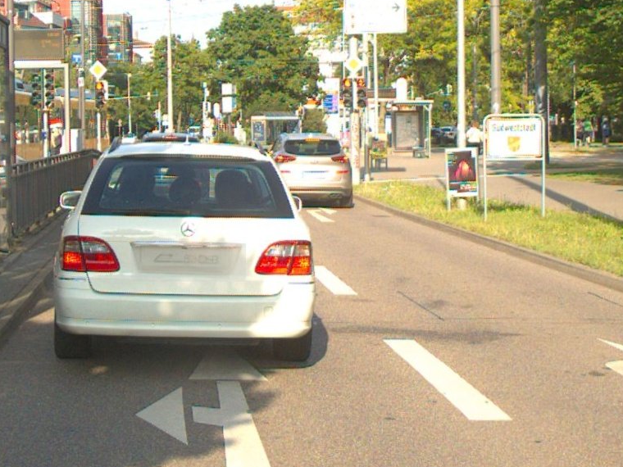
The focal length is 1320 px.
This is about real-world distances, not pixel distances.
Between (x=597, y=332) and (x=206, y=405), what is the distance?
4.43 meters

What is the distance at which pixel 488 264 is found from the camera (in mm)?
16924

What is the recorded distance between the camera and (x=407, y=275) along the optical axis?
1530 centimetres

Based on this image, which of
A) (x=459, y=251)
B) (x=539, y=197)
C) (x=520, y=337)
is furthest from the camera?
(x=539, y=197)

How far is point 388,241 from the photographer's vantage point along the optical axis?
20.2 meters

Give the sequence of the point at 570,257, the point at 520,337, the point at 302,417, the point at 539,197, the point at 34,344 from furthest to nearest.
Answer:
1. the point at 539,197
2. the point at 570,257
3. the point at 520,337
4. the point at 34,344
5. the point at 302,417

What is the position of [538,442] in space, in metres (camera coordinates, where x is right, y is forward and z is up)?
(1.17, 7.09, -1.03)

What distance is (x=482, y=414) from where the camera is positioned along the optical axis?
7745mm

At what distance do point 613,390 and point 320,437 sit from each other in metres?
2.41

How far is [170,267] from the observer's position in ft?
26.8

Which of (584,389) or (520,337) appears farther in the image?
(520,337)

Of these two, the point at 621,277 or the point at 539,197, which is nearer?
the point at 621,277

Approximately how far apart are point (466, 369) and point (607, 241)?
9427 millimetres

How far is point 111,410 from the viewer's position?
7.51 m

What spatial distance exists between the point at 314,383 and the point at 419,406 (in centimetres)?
94

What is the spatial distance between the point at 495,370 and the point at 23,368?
315cm

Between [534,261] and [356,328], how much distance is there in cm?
678

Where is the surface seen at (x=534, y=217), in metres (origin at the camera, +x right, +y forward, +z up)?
(3.63, 22.08, 0.26)

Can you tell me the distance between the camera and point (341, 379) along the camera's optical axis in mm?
8664

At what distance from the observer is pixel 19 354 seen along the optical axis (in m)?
9.35

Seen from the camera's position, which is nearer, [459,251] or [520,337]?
[520,337]

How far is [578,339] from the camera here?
1051 centimetres

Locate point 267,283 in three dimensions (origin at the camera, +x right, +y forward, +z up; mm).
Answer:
(-274, 8178, -295)
